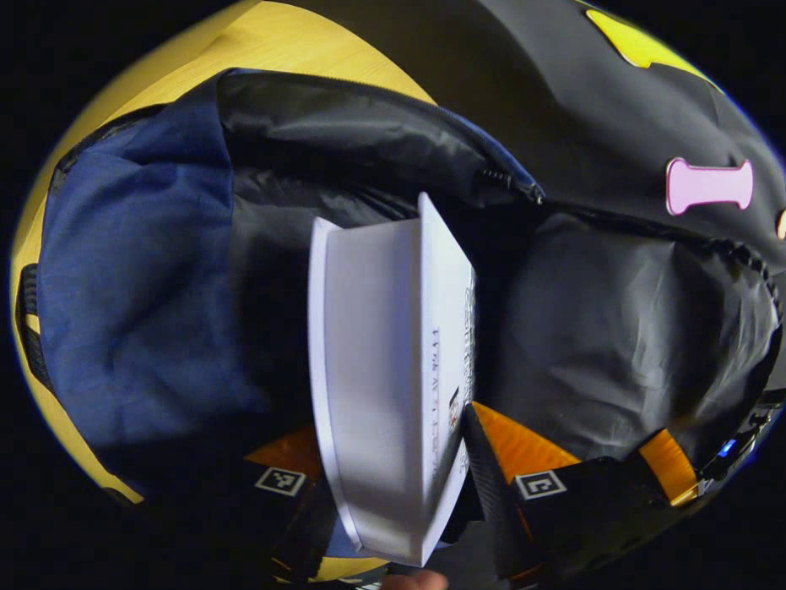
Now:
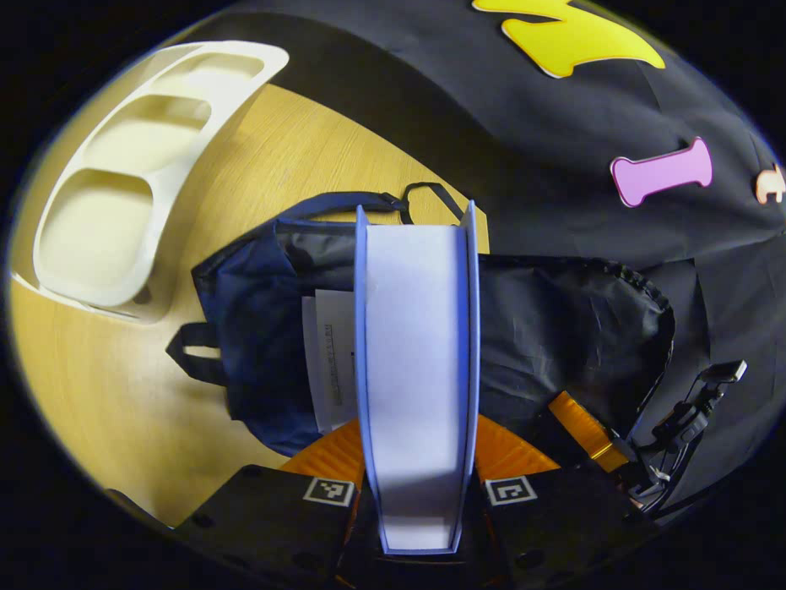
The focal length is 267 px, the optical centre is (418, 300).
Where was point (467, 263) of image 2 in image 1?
moved
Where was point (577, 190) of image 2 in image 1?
[624, 184]
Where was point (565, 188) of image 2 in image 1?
[611, 180]
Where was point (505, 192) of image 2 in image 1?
[541, 171]
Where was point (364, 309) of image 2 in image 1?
moved
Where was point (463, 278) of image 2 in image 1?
moved
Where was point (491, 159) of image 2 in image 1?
[540, 126]
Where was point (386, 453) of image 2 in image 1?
moved
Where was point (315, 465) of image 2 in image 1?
on the gripper
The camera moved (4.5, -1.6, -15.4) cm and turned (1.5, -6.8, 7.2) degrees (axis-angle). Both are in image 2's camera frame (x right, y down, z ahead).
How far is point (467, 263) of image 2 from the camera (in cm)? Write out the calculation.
Same point in image 1: it moved, so can't triangulate
Depth by eye ≈ 9.8 cm
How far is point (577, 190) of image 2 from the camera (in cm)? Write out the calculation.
Same point in image 1: (624, 184)
Lens distortion: too large to triangulate
Depth by eye ≈ 45.8 cm
